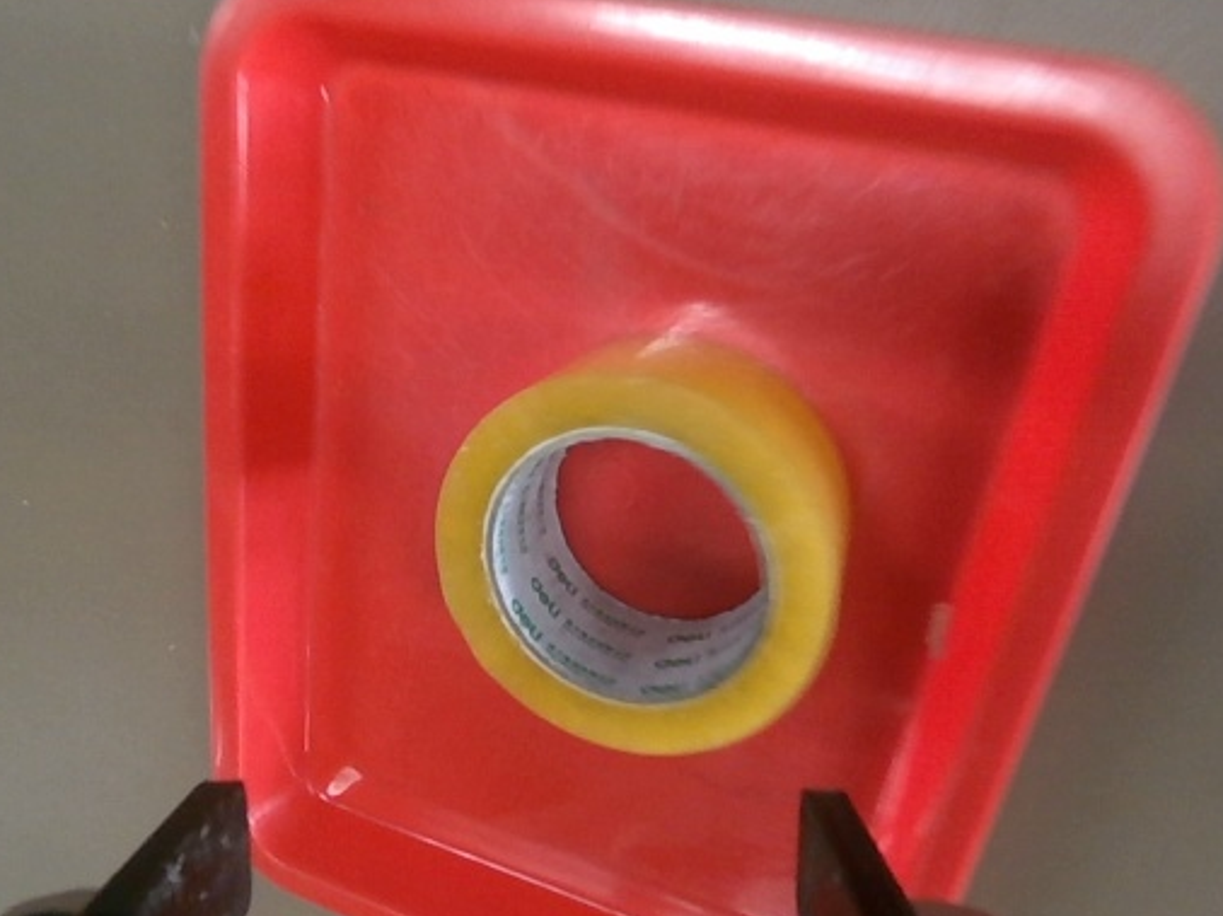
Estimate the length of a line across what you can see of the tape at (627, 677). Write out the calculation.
Real span ~ 11.4 cm
Opposite edges: (436, 546), (844, 546)
Span in pixels = 844 - 436 = 408 px
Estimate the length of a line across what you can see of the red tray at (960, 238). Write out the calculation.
Real span ~ 26.7 cm
Opposite edges: (208, 463), (1085, 577)
Span in pixels = sqrt((1085 - 208)**2 + (577 - 463)**2) = 884 px
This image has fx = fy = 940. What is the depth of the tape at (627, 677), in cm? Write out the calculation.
Depth = focal length * real span / span in pixels = 940 * 11.4 / 408 = 26.3 cm
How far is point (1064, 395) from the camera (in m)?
0.238
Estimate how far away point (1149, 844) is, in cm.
28.2
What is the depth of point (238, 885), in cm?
14.7
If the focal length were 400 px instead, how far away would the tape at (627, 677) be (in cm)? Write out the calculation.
Depth = focal length * real span / span in pixels = 400 * 11.4 / 408 = 11.2 cm
